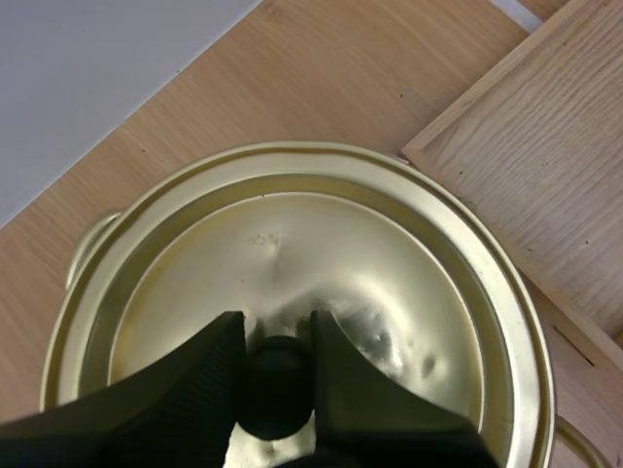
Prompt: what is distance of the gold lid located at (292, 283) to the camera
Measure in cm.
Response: Estimated at 14.0 centimeters.

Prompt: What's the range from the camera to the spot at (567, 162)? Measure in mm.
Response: Somewhere near 219 millimeters.

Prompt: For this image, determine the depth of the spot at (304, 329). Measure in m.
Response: Somewhere near 0.137 meters.

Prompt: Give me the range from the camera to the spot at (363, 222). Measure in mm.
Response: It's about 144 millimeters away.

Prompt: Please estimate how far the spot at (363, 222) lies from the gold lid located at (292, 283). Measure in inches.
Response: My estimate is 1.4 inches.

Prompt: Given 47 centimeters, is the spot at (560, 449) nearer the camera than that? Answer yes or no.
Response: Yes.

